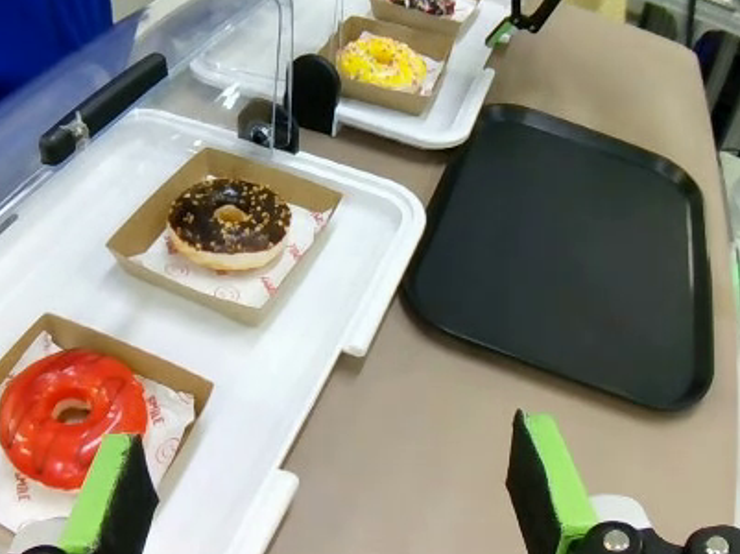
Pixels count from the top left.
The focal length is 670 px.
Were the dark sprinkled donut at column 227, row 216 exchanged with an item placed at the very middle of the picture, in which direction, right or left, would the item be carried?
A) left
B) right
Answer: A)
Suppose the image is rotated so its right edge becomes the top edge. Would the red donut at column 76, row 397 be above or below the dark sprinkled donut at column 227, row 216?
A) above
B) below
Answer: B)
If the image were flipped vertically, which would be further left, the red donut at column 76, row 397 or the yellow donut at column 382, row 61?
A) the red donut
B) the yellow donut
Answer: A)
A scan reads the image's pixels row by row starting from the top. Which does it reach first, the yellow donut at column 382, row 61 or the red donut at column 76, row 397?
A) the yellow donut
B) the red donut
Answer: A)
